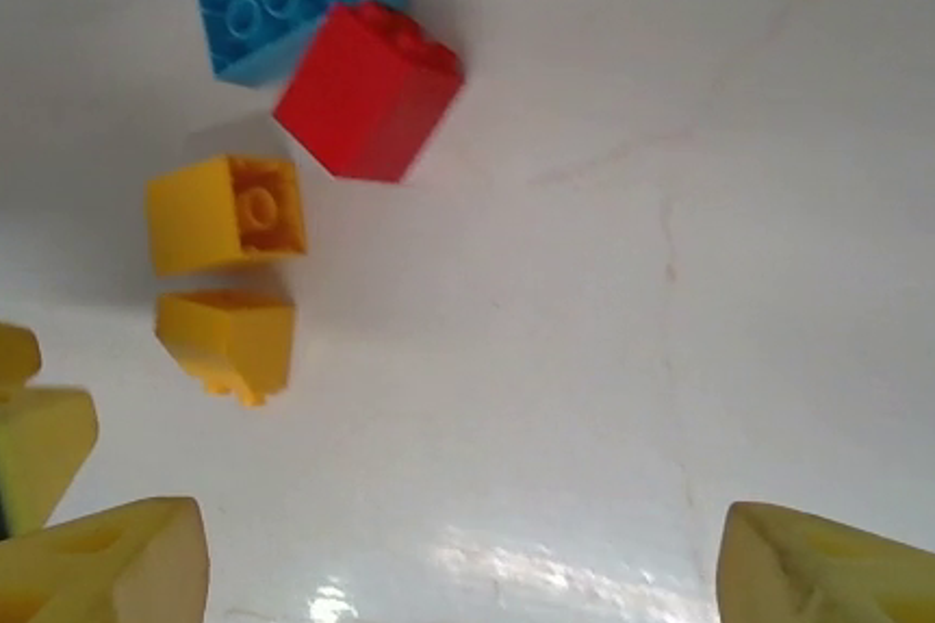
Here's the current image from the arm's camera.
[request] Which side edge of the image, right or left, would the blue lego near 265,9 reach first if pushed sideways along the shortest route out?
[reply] left
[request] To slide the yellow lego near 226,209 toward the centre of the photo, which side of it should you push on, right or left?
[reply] left
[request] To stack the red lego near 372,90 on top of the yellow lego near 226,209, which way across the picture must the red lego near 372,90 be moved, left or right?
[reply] left
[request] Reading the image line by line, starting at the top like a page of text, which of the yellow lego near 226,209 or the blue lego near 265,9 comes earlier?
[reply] the blue lego
